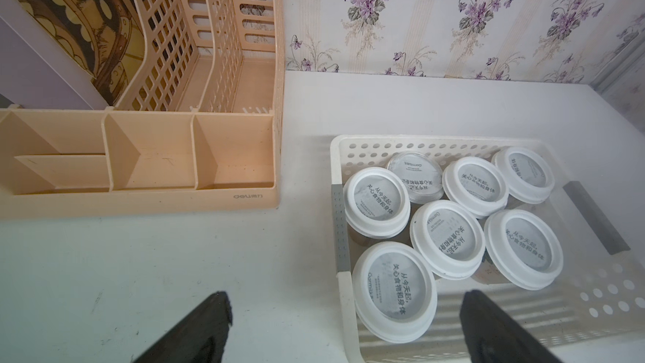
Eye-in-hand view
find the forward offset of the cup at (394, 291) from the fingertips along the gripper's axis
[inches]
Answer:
Approximately 3 in.
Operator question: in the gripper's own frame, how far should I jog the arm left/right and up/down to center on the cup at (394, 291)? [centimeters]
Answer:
Right by 4 cm, then down by 9 cm.
